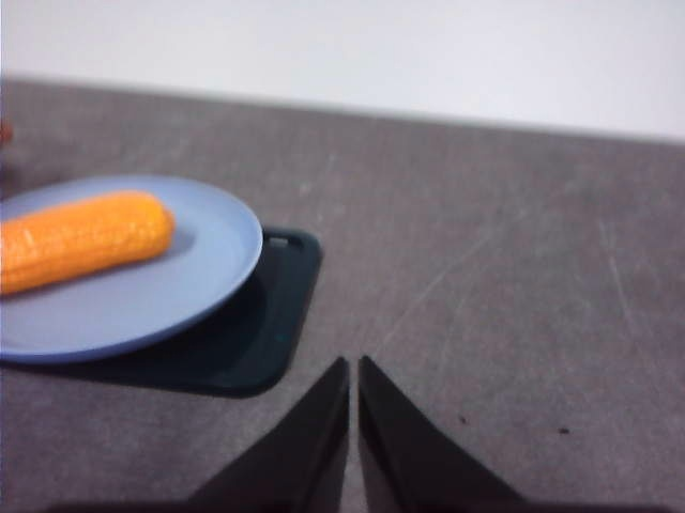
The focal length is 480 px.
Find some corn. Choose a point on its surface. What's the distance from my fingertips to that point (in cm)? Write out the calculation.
Where the fingertips would meet: pixel (354, 370), depth ≈ 12.3 cm
Corn: pixel (80, 241), depth ≈ 30.0 cm
Forward = object depth - fingertip depth = 30.0 - 12.3 = 17.7 cm
Right of the fingertips ≈ -16.8 cm
Down from the fingertips ≈ -3.8 cm
Straight-line distance = √(forward² + right² + down²) = √(17.7² + (-16.8)² + (-3.8)²) = 24.7 cm
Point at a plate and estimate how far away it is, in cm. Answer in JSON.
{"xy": [203, 267], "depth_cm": 33.3}
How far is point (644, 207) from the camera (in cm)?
49.0
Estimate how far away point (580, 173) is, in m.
0.558
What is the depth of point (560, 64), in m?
0.647
